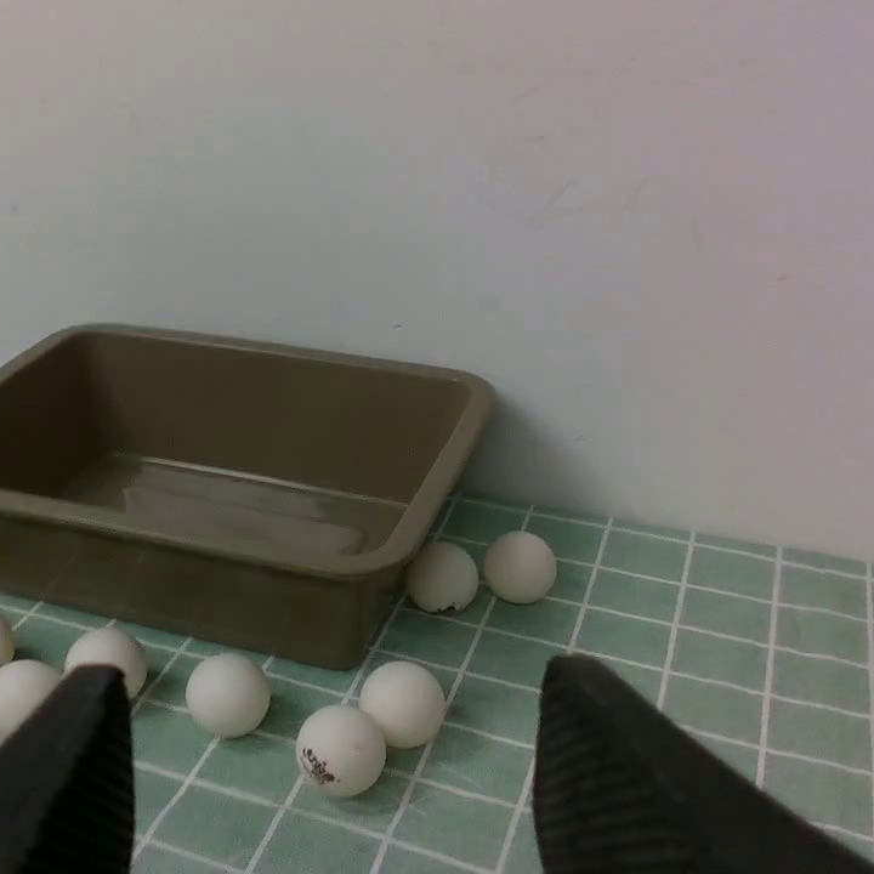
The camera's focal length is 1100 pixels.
**Question:** Tell me how wide the logo-marked ball @ column 341, row 750 is.
1. 3.8 centimeters 2. 2.6 centimeters
**Answer:** 1

**Question:** What's the depth to the logo-marked ball @ column 341, row 750?
1. 29.6 centimeters 2. 78.5 centimeters 3. 48.2 centimeters
**Answer:** 3

